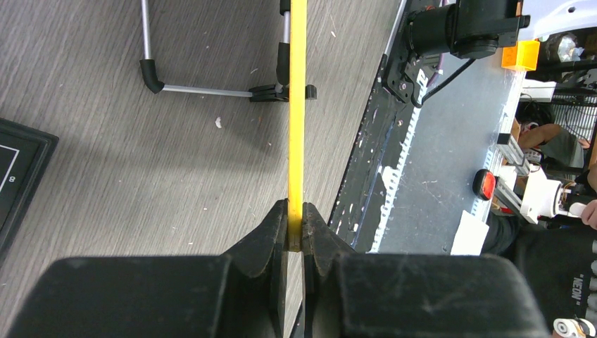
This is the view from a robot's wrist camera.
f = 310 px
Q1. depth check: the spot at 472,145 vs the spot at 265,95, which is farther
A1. spot at 472,145

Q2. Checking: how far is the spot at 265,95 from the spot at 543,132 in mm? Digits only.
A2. 3317

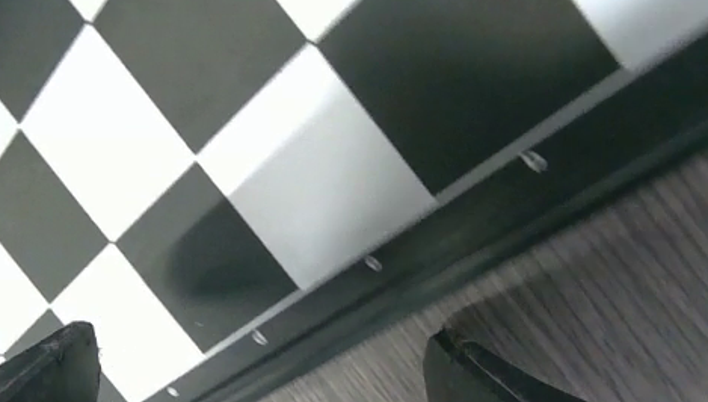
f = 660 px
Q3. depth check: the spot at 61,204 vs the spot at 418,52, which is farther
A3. spot at 61,204

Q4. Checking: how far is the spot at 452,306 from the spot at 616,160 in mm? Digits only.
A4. 45

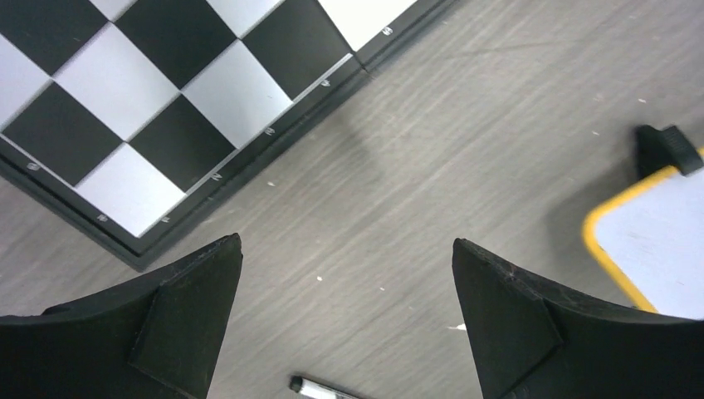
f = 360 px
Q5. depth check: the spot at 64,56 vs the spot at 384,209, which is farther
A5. spot at 384,209

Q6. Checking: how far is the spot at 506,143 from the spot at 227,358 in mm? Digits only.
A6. 237

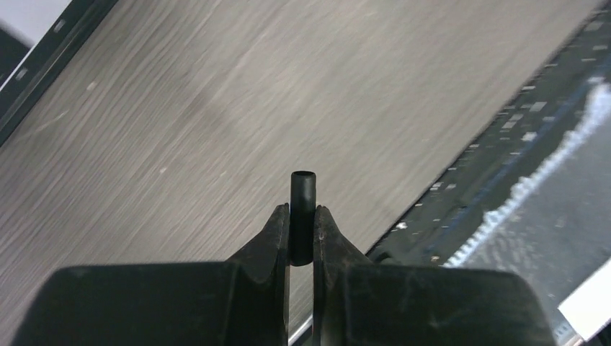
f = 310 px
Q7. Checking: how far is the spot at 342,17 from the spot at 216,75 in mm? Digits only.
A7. 106

